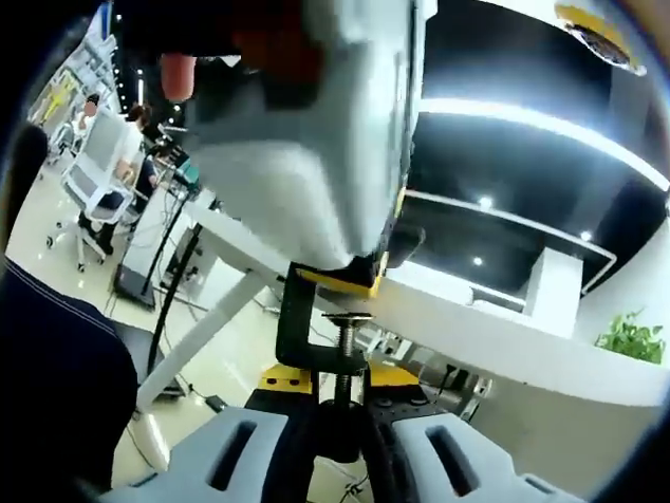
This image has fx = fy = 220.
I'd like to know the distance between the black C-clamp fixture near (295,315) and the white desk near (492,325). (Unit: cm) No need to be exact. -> 9 centimeters or so.
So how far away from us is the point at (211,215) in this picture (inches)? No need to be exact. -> About 12 inches.
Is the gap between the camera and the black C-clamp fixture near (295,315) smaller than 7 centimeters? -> No.
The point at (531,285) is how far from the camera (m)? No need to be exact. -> The depth is 2.53 meters.
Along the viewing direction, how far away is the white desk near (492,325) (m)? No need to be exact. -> Approximately 0.08 meters.
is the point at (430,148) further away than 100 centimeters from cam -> Yes.
